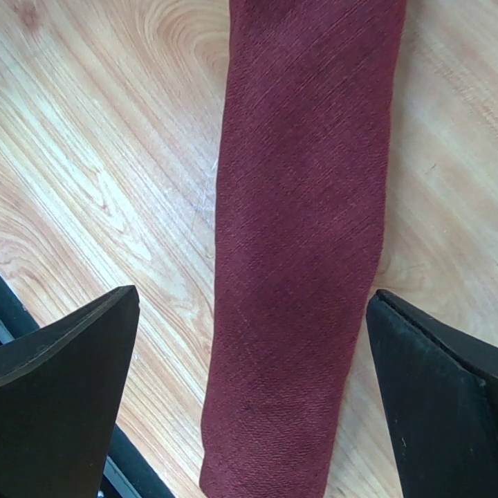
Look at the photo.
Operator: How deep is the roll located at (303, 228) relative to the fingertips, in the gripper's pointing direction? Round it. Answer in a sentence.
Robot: Measured along the approach axis, the fingertips are short of the roll located at (303, 228) by 3 centimetres.
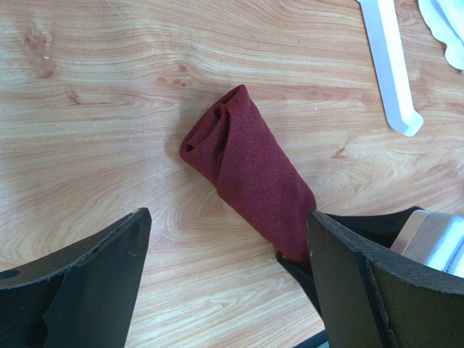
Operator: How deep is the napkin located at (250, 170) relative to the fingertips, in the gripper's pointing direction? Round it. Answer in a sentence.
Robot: Measured along the approach axis, the fingertips are short of the napkin located at (250, 170) by 7 centimetres.
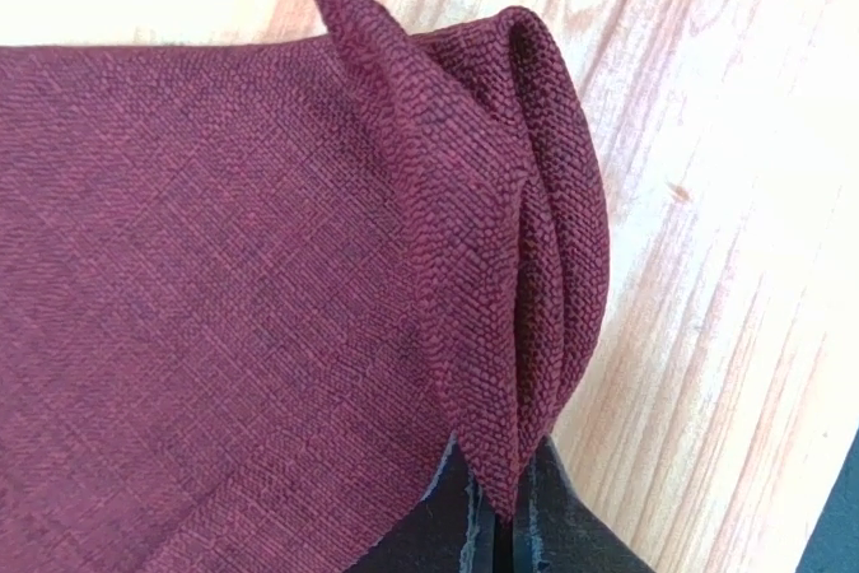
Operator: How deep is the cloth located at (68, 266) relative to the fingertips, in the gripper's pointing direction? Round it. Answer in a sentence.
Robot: Measured along the approach axis, the fingertips are short of the cloth located at (68, 266) by 3 centimetres.
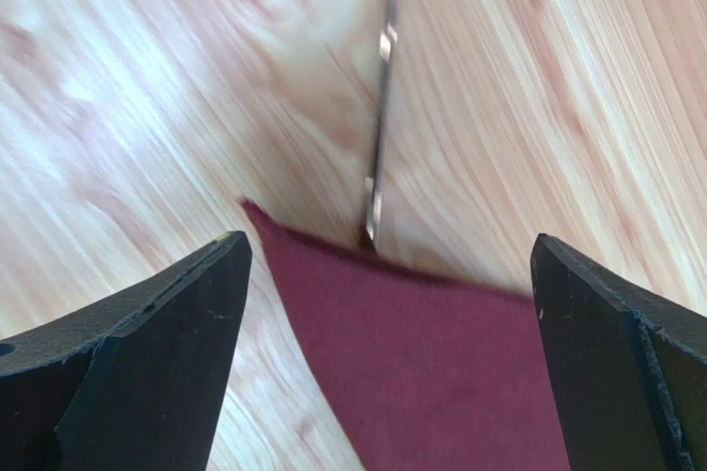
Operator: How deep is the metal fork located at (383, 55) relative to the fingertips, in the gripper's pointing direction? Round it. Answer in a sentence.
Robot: Measured along the approach axis, the fingertips are short of the metal fork located at (383, 55) by 9 centimetres.
